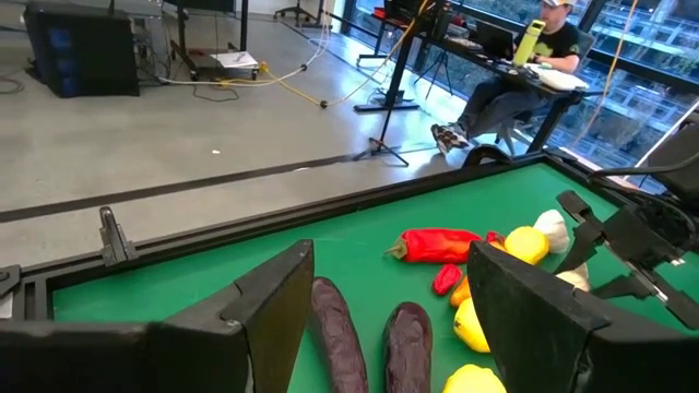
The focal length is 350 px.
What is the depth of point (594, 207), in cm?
63.9
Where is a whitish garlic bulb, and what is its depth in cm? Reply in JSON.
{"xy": [549, 224], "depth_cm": 47.3}
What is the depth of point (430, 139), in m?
2.680
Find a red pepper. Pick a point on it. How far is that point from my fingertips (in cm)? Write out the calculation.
Where the fingertips would meet: pixel (385, 261), depth ≈ 11.0 cm
Red pepper: pixel (430, 245), depth ≈ 40.3 cm
Forward = object depth - fingertip depth = 40.3 - 11.0 = 29.3 cm
Right of the fingertips ≈ 7.9 cm
Down from the fingertips ≈ 3.3 cm
Total distance = √(forward² + right² + down²) = √(29.3² + 7.9² + 3.3²) = 30.5 cm
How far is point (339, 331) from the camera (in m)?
0.281
